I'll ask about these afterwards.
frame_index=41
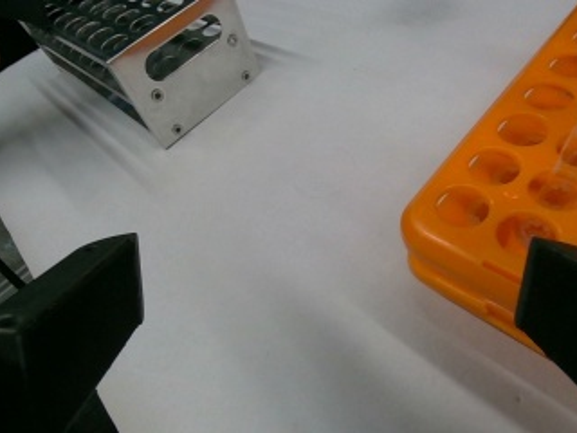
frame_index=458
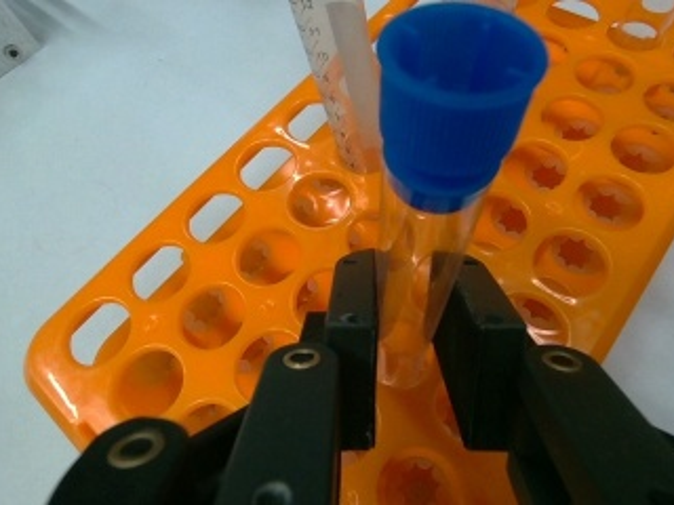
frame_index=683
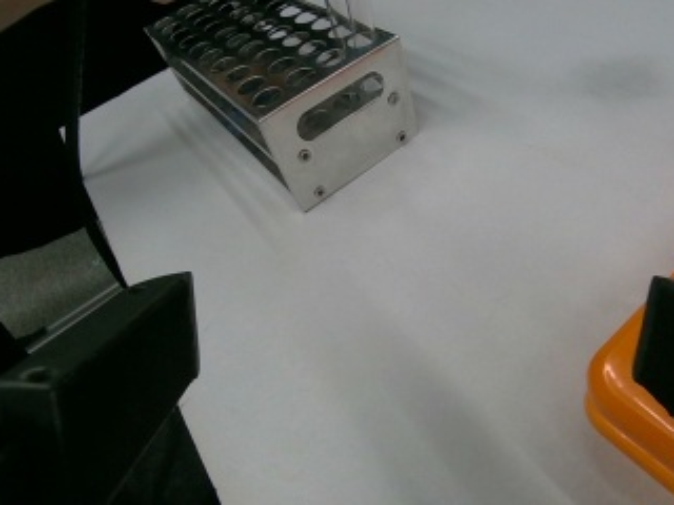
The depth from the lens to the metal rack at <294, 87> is 26.7 centimetres.
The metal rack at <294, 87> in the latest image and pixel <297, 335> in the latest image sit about 14.2 centimetres from each other.
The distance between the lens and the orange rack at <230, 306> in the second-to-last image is 12.6 centimetres.
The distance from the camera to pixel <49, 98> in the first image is 39.8 centimetres.
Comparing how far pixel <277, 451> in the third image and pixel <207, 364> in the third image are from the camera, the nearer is pixel <277, 451> in the third image.
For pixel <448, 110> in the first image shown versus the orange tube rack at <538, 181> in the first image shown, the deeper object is pixel <448, 110> in the first image shown.
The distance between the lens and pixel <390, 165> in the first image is 22.5 centimetres.
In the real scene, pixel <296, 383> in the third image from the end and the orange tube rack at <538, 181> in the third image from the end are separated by 12.4 centimetres, point to point.
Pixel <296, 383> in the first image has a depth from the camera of 16.7 centimetres.
